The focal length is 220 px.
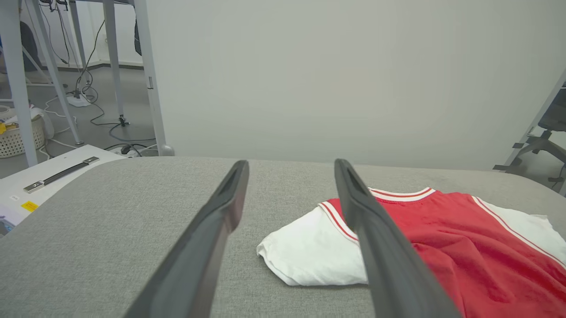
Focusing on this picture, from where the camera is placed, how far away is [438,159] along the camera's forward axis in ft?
2.371

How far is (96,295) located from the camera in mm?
185

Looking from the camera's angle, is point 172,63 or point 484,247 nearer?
point 484,247

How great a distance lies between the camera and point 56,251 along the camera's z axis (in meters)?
0.215

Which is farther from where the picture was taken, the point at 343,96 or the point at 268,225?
the point at 343,96

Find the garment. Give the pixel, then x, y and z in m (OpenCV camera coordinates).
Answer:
(441, 229), at (0.205, 0.100, 0.272)

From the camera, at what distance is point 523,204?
1.264 ft

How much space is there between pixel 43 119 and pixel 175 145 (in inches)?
30.28

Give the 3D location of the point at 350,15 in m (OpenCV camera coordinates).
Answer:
(0.163, -0.330, 0.511)

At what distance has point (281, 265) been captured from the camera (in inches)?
8.78

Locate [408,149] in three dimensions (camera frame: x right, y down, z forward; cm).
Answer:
(40.6, -1.2, 69.4)

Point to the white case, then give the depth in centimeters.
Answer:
(44, 176), 53.8 centimeters

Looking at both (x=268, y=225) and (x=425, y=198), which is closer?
(x=268, y=225)

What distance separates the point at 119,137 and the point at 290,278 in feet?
3.881

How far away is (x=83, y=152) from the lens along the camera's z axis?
67.4 centimetres

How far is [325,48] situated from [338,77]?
8.2 centimetres

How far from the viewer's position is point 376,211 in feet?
0.249

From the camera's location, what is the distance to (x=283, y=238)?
25.4 centimetres

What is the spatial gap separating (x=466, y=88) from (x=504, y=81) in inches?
4.81
